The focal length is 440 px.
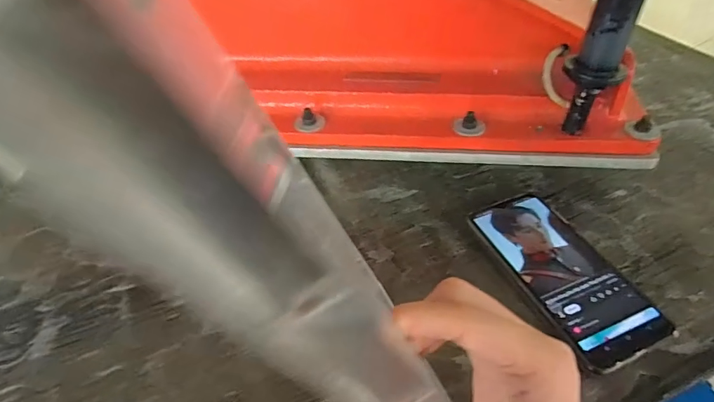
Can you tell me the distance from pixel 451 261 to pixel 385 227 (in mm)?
70

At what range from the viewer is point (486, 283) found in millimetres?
346

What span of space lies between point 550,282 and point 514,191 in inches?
4.61

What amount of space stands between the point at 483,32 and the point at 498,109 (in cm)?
7.9

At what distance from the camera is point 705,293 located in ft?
1.078

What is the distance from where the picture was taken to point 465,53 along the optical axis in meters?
0.437

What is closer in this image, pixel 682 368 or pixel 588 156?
pixel 682 368

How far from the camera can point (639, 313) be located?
0.309 m

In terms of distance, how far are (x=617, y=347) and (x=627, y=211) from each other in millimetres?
158

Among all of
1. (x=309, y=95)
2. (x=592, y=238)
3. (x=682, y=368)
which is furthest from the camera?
(x=309, y=95)

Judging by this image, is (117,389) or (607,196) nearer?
(117,389)

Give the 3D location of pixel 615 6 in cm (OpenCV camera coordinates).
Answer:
(18.8, -14.1, 31.2)

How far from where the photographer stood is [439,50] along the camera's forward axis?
0.443 metres

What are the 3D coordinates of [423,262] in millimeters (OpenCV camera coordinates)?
(57, 52, 372)

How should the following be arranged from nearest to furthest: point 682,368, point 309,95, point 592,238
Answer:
point 682,368 → point 592,238 → point 309,95

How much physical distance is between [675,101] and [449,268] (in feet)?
1.279

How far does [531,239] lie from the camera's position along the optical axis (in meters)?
0.366

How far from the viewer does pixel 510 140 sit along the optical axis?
388mm

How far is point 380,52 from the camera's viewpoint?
457 millimetres

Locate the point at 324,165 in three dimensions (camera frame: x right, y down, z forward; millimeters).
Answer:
(-35, -38, 477)

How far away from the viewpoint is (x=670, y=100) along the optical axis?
1.707ft

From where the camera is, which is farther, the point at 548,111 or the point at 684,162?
the point at 684,162

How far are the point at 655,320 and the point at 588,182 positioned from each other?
16.4 cm
